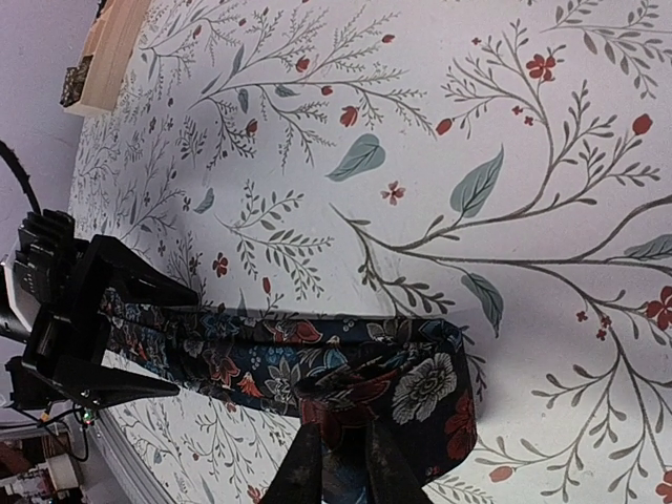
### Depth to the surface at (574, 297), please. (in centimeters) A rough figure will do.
approximately 11 centimeters

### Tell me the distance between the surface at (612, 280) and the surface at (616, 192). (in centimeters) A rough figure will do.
approximately 3 centimeters

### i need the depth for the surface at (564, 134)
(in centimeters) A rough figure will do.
approximately 11 centimeters

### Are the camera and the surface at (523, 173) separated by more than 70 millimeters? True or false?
true

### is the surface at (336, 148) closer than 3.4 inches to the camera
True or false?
false

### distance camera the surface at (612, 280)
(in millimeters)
approximately 103 millimeters

